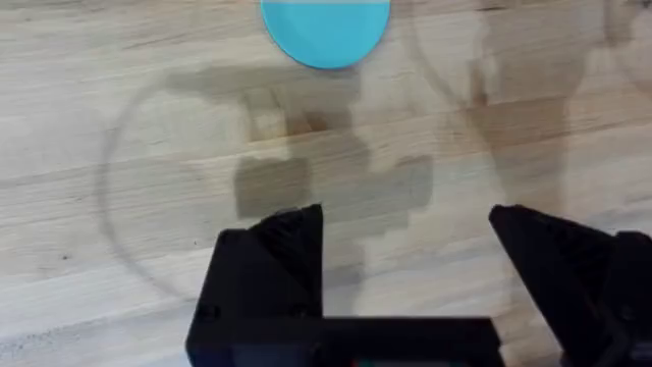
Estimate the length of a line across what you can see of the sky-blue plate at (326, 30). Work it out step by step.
True span ≈ 10.1 cm
Edges: (269, 34), (382, 34)
Span in the image = 382 - 269 = 113 px
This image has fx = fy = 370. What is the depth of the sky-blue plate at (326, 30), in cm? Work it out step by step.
Distance = focal length * true span / span in the image = 370 * 10.1 / 113 = 33.1 cm
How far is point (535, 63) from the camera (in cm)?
37.5
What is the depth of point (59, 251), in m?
0.326
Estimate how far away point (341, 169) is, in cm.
35.9
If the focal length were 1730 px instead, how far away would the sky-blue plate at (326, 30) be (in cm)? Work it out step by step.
Distance = focal length * true span / span in the image = 1730 * 10.1 / 113 = 154.6 cm
